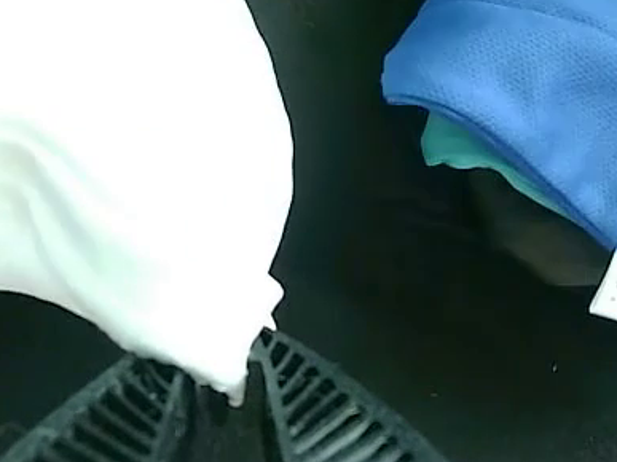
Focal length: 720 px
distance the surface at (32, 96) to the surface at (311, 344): 16 centimetres
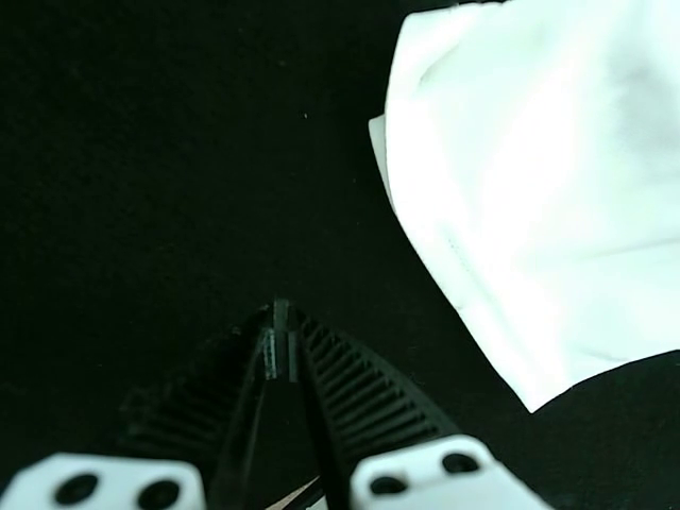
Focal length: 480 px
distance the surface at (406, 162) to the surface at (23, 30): 13 centimetres
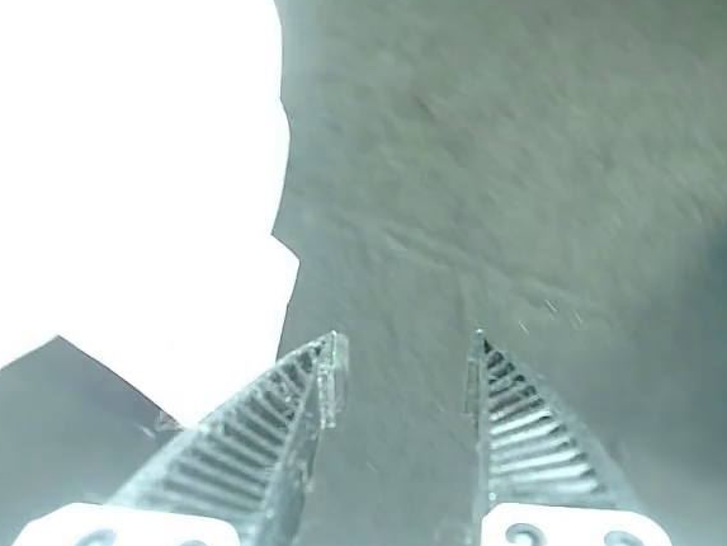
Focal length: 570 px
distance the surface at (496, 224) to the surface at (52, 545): 19 centimetres
